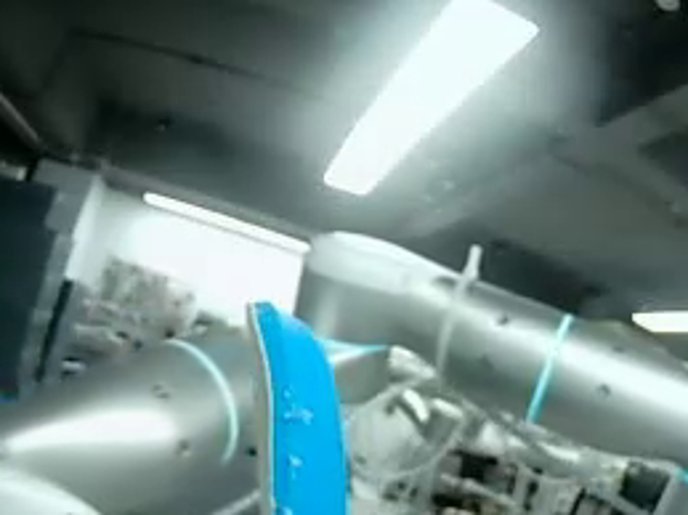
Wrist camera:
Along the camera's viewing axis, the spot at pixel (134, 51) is 365cm out.
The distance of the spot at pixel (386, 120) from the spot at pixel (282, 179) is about 239cm.
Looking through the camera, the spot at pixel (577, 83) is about 253cm away.
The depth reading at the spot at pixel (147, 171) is 463cm.
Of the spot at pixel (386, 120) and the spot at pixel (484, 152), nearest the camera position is the spot at pixel (386, 120).
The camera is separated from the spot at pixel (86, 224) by 454cm.
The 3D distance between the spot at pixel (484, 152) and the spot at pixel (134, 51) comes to 248cm.
